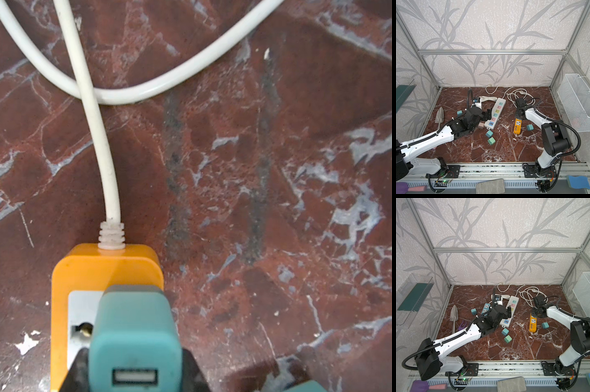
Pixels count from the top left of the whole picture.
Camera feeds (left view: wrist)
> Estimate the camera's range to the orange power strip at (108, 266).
Around 116mm
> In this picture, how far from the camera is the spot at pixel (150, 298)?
Around 96mm
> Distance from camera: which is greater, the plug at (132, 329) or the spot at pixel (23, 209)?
The spot at pixel (23, 209)
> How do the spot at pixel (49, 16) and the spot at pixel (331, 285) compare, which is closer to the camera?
The spot at pixel (49, 16)
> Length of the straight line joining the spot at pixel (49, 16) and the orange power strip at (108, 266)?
Around 129mm
